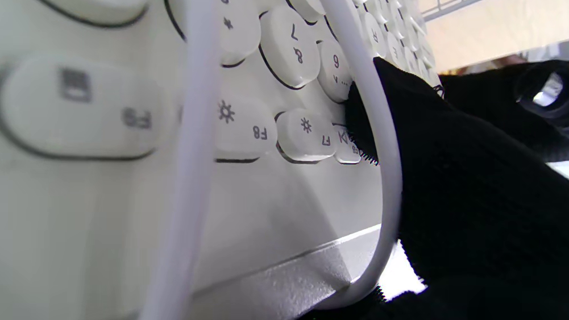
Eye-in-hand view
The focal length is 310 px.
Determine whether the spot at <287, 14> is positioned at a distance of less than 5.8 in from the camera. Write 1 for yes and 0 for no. 1
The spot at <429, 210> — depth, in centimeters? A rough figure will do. 7 cm
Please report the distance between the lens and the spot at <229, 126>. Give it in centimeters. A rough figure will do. 7 cm
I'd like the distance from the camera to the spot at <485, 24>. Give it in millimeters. 594 mm
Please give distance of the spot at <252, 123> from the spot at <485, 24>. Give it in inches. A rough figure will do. 28 in
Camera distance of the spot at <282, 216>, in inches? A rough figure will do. 3 in
